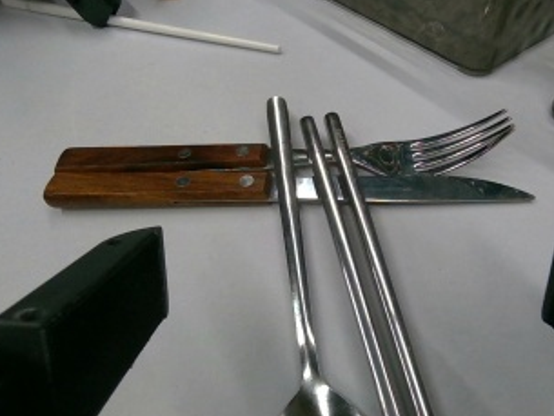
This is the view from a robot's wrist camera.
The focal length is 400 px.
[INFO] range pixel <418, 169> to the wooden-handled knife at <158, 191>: 0.109 m
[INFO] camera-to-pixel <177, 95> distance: 0.227 m
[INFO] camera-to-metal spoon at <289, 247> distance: 0.149 m
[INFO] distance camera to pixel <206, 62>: 0.246 m
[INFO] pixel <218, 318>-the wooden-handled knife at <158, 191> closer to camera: pixel <218, 318>
